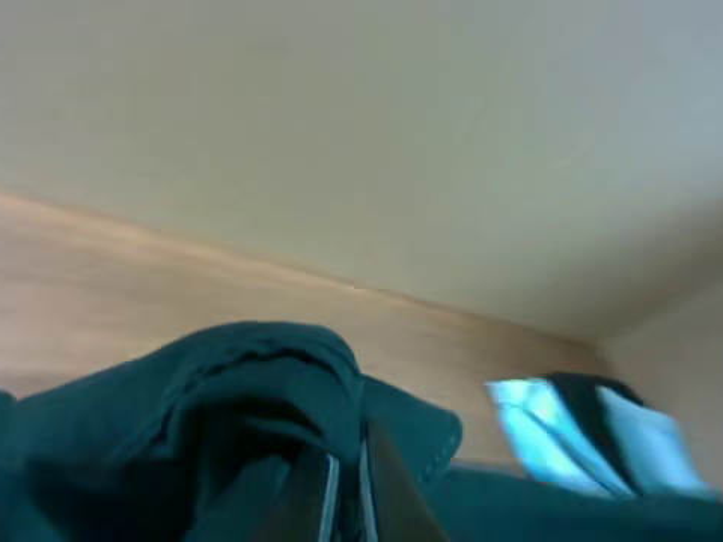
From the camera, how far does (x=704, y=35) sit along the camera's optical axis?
46.6 cm

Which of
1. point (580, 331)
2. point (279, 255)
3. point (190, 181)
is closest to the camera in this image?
point (190, 181)

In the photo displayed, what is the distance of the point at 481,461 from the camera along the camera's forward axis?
565 mm

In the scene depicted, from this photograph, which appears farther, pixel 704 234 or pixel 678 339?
pixel 678 339

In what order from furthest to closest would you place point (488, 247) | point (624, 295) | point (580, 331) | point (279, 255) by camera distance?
point (580, 331), point (624, 295), point (488, 247), point (279, 255)

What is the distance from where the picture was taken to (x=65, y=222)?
1.492ft

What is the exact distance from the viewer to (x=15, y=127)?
1.302 feet

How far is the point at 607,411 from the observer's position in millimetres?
784

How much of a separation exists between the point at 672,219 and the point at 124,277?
2.346ft

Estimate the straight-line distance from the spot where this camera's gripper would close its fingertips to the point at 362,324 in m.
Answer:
0.511

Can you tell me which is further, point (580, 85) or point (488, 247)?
point (488, 247)

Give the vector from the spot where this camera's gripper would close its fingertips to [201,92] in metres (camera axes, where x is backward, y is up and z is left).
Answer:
(-0.316, 0.185, 0.133)

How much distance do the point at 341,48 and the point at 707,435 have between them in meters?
0.866

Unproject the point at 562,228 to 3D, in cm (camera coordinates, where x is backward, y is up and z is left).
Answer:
(-66.1, 5.8, -27.1)

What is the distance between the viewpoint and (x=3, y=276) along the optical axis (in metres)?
0.386

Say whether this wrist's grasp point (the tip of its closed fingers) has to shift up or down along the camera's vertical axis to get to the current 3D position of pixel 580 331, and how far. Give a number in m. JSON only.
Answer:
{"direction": "down", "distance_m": 0.080}

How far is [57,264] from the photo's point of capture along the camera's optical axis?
421 millimetres

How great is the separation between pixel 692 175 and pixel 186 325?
63.8 centimetres

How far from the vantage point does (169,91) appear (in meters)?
0.403

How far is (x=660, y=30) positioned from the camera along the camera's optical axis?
453mm

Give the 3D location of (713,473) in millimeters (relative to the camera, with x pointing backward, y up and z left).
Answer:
(-800, -333, -578)

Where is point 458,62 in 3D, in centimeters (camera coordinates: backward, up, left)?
(-43.9, 18.7, -8.7)

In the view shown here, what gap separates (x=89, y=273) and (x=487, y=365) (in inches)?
20.55

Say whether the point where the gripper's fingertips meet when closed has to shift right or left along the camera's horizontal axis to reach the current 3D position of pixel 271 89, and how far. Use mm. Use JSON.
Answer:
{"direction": "left", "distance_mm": 75}

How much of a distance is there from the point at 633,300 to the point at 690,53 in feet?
1.625

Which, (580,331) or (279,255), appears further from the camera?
(580,331)

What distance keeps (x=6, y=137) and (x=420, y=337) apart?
0.498 meters
